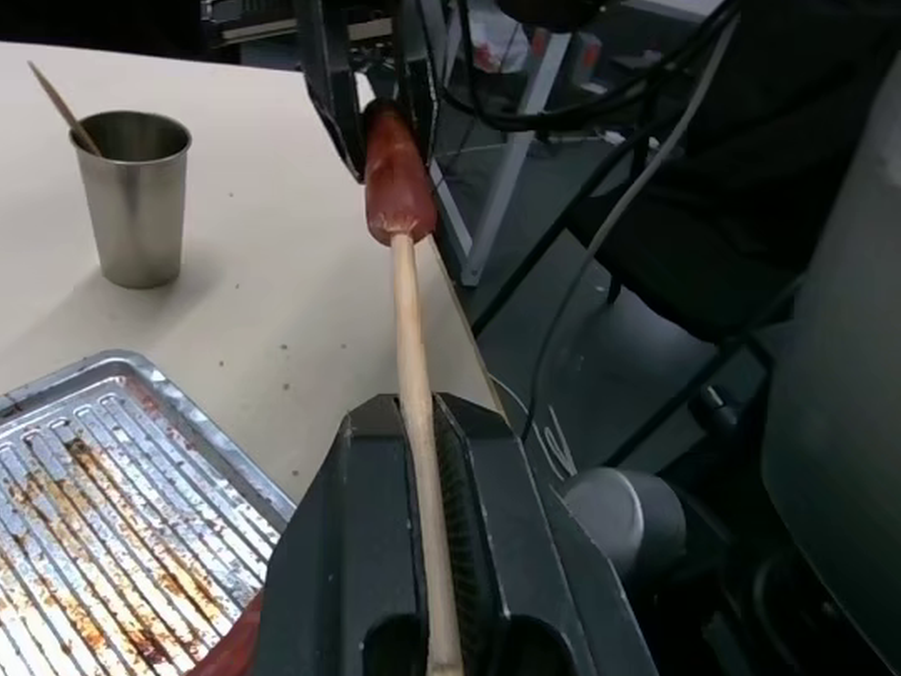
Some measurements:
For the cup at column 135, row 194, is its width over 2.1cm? yep
